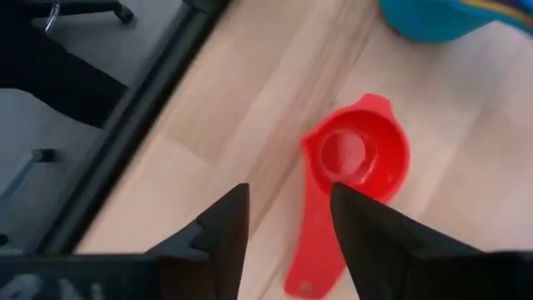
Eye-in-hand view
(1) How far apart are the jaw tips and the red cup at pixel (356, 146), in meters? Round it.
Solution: 0.08 meters from the fingertips.
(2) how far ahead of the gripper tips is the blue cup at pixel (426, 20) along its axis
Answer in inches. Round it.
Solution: Roughly 3 inches.
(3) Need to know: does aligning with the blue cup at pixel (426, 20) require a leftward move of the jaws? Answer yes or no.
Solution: No.
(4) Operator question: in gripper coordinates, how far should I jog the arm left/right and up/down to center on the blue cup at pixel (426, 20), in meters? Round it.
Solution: The gripper should go 0.09 meters to the right and 0.07 meters up.
